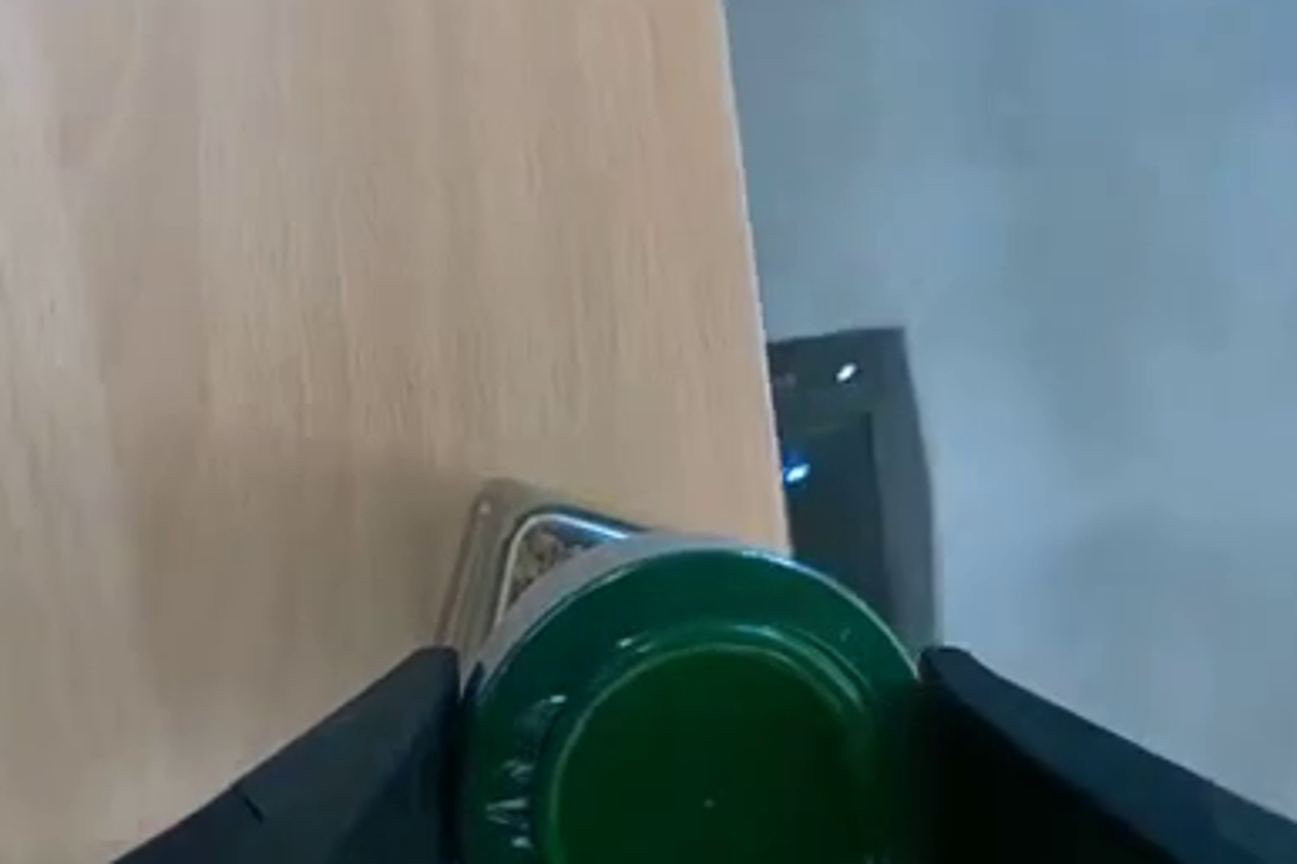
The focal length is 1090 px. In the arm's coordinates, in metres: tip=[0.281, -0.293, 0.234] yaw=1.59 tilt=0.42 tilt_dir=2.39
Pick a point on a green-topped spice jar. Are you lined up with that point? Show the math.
Green-topped spice jar: pixel (690, 781)
Going straight down, the gripper lands at: (690, 692)
Error right in the picture ≈ -0.006 m
Error up in the picture ≈ -0.004 m
Picture right, in the arm's axes = (cos(yaw), sin(yaw)) = (cos(1.59), sin(1.59)) = (-0.019, 1.000)
Picture up, in the arm's axes = (-sin(yaw), cos(yaw)) = (-1.000, -0.019)
Move = error right × picture right + error up × picture up = -0.006 × (-0.019, 1.000) + (-0.004) × (-1.000, -0.019) = (0.004, -0.006) m
Goal = tip + move = (0.281, -0.293) + (0.004, -0.006) = (0.285, -0.299) m
Distance to move = √(0.004² + (-0.006)²) = 0.007 m
Lined up (within 0.02 m)? 0.007 < 0.02, so yes
